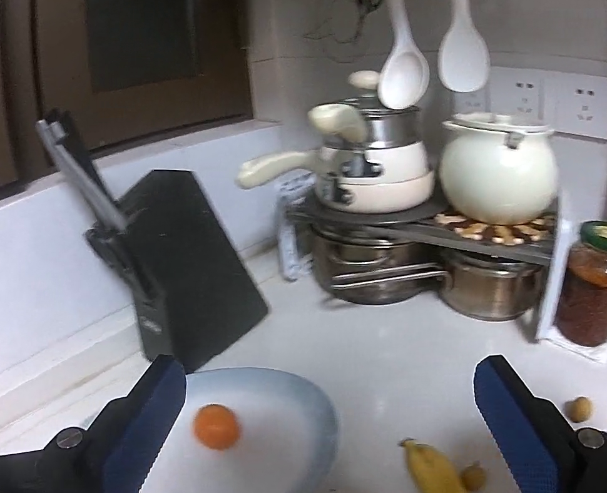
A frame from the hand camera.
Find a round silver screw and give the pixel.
(72, 437)
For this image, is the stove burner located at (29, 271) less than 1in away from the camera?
Not visible.
